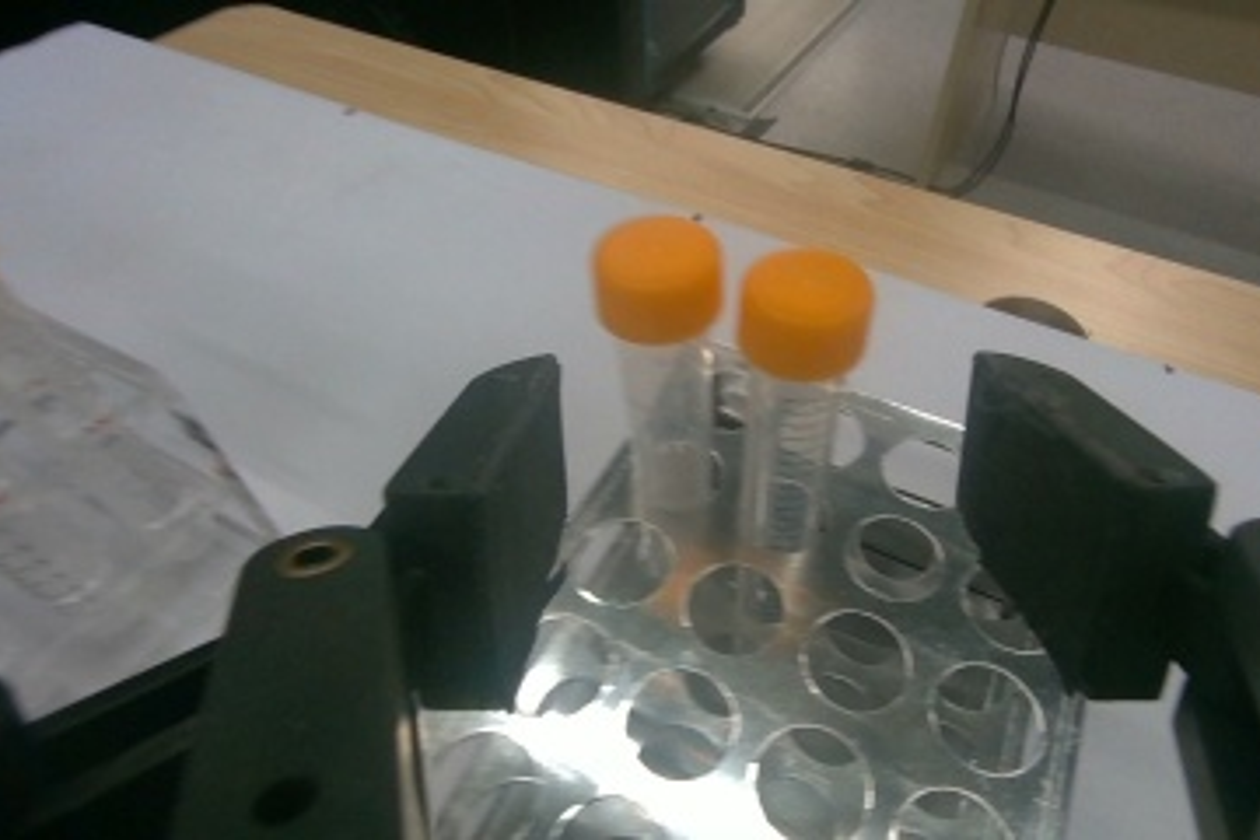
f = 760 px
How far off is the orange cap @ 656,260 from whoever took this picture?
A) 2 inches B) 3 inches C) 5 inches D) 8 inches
C
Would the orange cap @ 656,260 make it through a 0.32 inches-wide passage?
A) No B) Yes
A
